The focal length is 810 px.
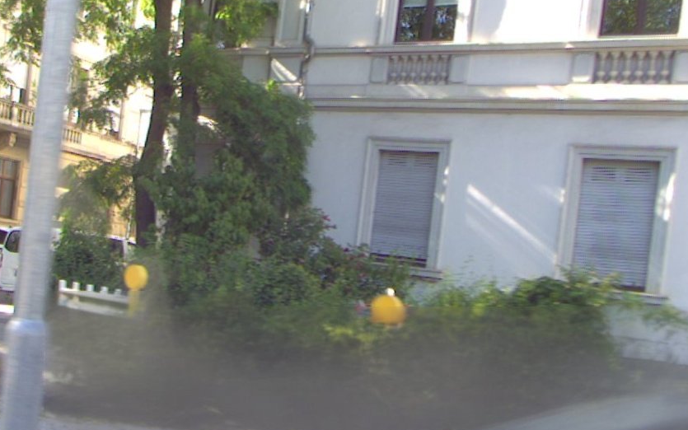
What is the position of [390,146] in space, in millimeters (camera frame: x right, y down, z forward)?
(717, -1083, 13783)

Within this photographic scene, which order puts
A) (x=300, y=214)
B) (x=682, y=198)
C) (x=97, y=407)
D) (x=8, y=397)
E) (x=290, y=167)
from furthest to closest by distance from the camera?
(x=300, y=214), (x=290, y=167), (x=682, y=198), (x=97, y=407), (x=8, y=397)

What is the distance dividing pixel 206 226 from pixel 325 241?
6.39 feet

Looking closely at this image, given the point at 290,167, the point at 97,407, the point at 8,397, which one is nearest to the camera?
the point at 8,397

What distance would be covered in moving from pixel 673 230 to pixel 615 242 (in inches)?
30.8

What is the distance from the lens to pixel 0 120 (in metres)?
25.8

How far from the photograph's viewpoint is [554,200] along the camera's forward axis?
1265cm

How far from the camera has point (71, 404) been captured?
278 inches

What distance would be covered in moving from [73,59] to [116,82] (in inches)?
374

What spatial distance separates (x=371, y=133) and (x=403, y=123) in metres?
0.56

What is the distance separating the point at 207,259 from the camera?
11.5 metres

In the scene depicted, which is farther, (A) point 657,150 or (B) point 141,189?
(B) point 141,189

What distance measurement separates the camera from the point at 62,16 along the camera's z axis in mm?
2949

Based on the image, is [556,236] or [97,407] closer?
[97,407]

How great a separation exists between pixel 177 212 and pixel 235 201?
3.44 feet

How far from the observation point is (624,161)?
1241 cm

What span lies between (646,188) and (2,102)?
20751mm

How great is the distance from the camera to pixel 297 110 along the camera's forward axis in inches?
522

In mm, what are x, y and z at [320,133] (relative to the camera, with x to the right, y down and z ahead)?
(-441, -1346, 14311)

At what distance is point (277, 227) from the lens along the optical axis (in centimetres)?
1249

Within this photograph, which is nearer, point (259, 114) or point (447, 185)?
point (259, 114)

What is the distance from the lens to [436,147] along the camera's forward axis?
13469 mm

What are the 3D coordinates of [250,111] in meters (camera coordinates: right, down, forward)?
(-1.40, -1.48, 12.18)
